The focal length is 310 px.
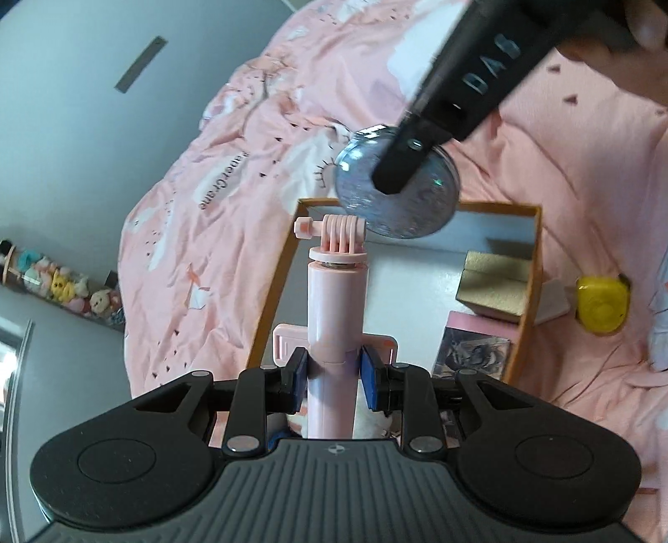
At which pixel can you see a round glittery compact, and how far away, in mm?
(417, 208), 155 mm

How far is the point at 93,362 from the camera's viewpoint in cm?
143.8

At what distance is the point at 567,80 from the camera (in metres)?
0.170

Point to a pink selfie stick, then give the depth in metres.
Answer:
[335,292], 0.126 metres

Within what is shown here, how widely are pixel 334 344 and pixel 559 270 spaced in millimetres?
250

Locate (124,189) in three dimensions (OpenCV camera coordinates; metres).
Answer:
(-1.395, -0.594, 1.657)

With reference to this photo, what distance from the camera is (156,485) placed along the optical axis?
0.041 metres

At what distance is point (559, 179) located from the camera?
8.86 inches

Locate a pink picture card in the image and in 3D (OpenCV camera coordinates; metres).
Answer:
[471, 346], at (0.111, 0.055, 0.231)

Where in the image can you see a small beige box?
[496, 284]

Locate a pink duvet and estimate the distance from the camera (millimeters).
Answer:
[209, 189], 663 millimeters

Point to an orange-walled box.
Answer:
[534,278]

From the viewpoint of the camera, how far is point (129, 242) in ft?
3.202

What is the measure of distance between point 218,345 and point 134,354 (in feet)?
1.279

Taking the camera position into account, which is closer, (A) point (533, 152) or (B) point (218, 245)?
(A) point (533, 152)

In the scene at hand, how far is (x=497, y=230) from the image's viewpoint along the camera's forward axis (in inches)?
8.20

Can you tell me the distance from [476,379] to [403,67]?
14.21 inches

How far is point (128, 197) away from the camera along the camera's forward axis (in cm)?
170.3

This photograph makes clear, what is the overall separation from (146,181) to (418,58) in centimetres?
201.3

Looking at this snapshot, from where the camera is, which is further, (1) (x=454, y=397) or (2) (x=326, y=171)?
(2) (x=326, y=171)

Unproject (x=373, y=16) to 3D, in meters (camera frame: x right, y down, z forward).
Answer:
(0.107, -0.731, 0.635)

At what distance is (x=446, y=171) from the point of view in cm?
13.5

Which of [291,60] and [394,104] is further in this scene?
[291,60]
